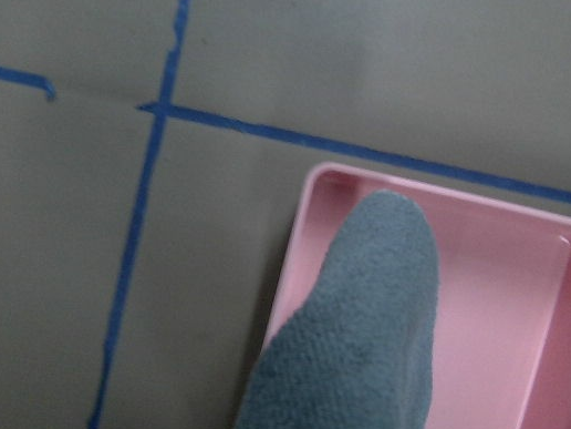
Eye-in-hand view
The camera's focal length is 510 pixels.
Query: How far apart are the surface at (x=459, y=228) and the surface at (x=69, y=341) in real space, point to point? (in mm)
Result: 327 millimeters
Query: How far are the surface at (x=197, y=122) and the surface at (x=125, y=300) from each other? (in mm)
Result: 153 millimeters
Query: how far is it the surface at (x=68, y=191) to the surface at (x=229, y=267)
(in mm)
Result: 138 millimeters
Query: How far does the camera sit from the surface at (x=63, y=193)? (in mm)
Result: 407 millimeters
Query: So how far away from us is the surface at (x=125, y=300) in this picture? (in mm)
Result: 416 millimeters
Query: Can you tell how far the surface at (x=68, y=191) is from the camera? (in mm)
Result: 407 millimeters
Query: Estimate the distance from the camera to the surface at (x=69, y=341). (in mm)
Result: 419 millimeters
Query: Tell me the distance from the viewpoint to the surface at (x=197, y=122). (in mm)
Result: 403 millimeters
